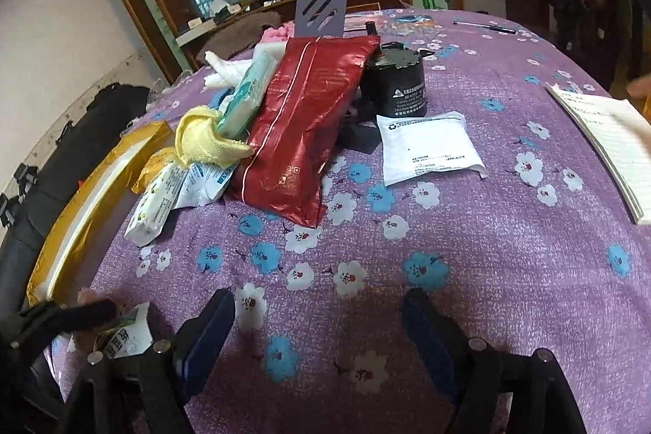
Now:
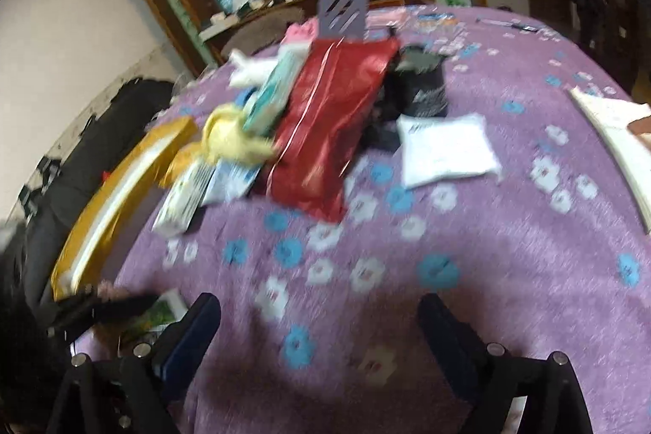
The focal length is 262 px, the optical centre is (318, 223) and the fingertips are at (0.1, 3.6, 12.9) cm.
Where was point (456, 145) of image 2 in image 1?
[437, 142]
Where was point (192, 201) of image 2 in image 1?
[165, 206]
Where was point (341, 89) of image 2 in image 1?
[317, 87]
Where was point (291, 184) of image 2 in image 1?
[266, 186]
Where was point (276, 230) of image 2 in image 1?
[250, 234]
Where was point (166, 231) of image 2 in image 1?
[139, 238]
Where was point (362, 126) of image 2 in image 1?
[338, 126]
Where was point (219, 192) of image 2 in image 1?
[191, 196]
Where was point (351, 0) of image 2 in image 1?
out of view
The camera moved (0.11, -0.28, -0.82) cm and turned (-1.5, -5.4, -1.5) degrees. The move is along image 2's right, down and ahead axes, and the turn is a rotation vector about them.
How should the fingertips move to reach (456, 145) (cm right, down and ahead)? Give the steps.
In image 1: (437, 142)
Lens distortion: too large to triangulate
Depth by eye ~ 16.0 cm
Right of the camera ~ 9.7 cm
Down from the camera ~ -5.5 cm
From the fingertips = (right, down, depth) - fingertips = (9.7, -5.5, 16.0) - (0.1, 3.6, 12.9) = (9.6, -9.1, 3.1) cm
Between the fingers? no
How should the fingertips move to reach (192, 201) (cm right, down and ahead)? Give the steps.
In image 1: (165, 206)
Lens distortion: too large to triangulate
Depth by eye ~ 20.6 cm
Right of the camera ~ -10.8 cm
Down from the camera ~ -1.9 cm
From the fingertips = (right, down, depth) - fingertips = (-10.8, -1.9, 20.6) - (0.1, 3.6, 12.9) = (-10.9, -5.5, 7.7) cm
Between the fingers? no
